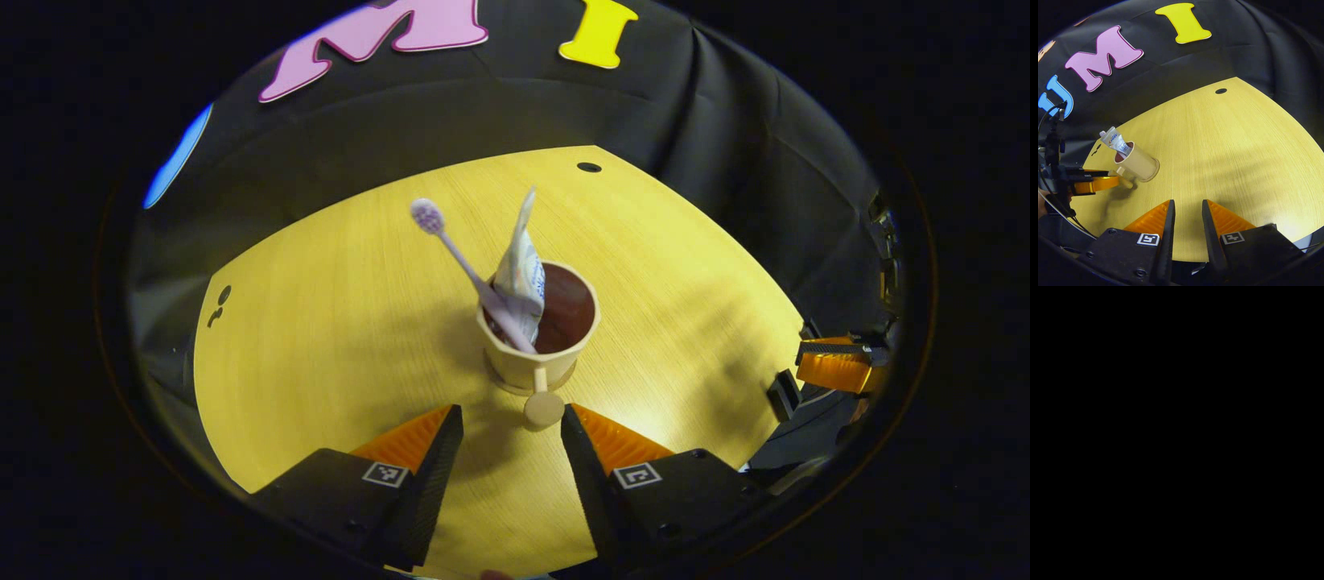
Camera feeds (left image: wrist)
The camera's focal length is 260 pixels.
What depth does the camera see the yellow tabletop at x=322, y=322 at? Approx. 9.9 inches.
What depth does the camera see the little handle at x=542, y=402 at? Approx. 5.0 inches.
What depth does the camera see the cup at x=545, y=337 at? Approx. 9.1 inches.
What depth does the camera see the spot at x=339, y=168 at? Approx. 12.5 inches.
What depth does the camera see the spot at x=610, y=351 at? Approx. 9.5 inches.
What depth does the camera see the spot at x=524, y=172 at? Approx. 17.0 inches.
